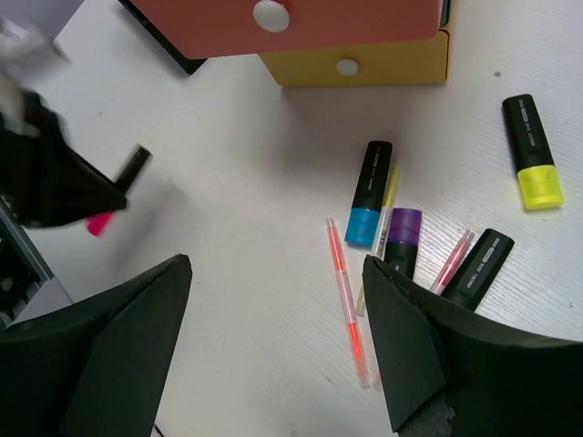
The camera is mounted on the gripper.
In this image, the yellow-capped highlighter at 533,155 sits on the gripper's right.
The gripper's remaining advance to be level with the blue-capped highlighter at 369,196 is 15.0cm.
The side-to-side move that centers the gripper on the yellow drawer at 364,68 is 7.8cm to the right.
